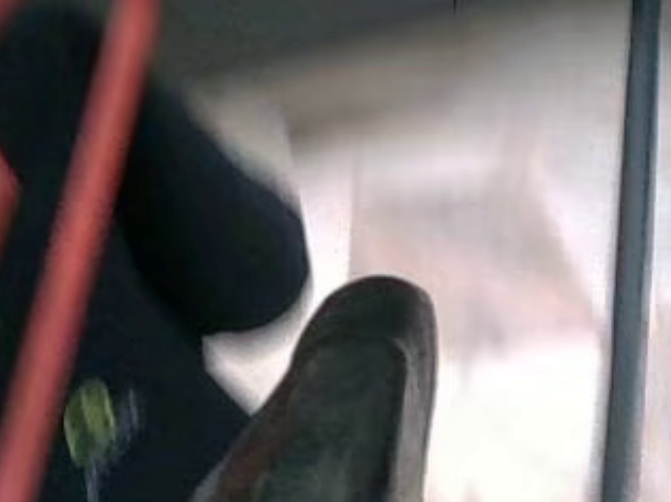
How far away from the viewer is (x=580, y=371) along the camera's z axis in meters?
0.903

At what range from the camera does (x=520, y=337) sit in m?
0.939

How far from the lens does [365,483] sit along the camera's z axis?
0.062m

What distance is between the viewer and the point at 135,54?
28.3 centimetres

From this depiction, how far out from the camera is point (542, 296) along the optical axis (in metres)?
0.961

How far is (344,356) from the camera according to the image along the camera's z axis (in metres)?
0.074

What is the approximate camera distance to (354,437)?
0.065 m

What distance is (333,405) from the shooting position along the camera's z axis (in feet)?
0.223

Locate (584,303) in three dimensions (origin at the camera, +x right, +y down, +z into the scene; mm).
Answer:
(280, 59, 945)

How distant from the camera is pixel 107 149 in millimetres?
267
